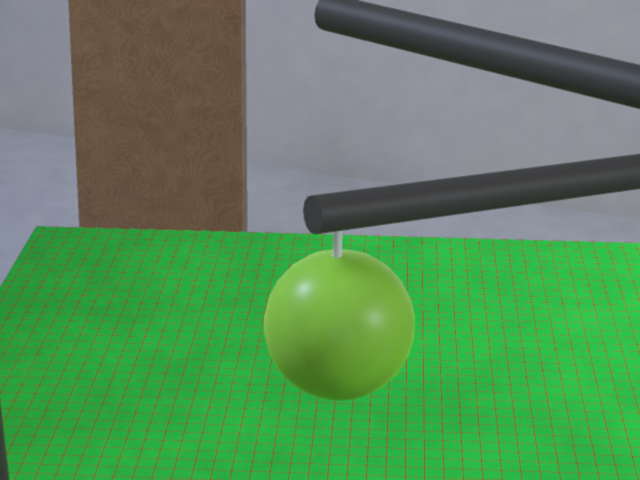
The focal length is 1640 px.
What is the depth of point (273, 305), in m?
0.457
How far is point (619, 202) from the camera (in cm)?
366.6
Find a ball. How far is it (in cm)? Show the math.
Location: (339, 325)
Edge pixels: (286, 271), (392, 377)
Span in pixels = √((392 − 286)² + (377 − 271)²) = 150 px
Physical span ≈ 4.2 cm
Distance from the camera = focal length × physical span ÷ span in pixels = 1640 × 4.2 ÷ 150 = 45.9 cm
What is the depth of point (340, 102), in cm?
384.6
